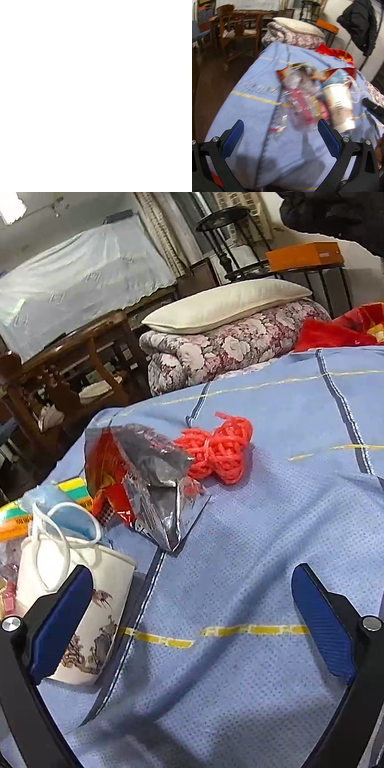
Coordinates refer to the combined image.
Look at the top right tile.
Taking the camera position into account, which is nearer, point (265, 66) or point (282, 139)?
point (282, 139)

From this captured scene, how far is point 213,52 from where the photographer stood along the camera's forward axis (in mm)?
1179

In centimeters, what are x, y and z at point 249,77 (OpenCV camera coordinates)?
(-8.8, -4.2, 19.6)

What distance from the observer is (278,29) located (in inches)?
31.13

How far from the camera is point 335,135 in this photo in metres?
0.075

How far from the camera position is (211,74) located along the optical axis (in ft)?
2.672

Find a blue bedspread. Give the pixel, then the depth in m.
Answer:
[254, 106], 0.152 m

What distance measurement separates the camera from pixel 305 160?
110 millimetres

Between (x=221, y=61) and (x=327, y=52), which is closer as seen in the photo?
(x=327, y=52)

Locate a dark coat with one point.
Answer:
(359, 25)

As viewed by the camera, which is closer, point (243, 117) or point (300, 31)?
point (243, 117)

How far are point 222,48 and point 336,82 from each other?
1.061 metres

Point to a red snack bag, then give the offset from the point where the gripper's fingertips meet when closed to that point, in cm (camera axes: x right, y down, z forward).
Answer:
[281, 74], offset (-0.4, -8.1, 6.6)

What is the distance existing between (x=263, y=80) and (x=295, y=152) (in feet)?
0.532

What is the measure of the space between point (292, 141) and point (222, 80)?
39.24 inches

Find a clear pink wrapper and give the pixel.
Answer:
(303, 108)

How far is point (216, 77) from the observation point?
0.803 metres

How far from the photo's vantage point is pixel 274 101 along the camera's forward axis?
16.9 centimetres

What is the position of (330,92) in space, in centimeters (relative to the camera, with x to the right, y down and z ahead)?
(7.4, -0.6, 14.7)

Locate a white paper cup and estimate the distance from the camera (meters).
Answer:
(338, 106), 0.133 meters

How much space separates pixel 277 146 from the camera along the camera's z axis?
0.118m

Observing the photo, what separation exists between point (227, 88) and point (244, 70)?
32.9 cm
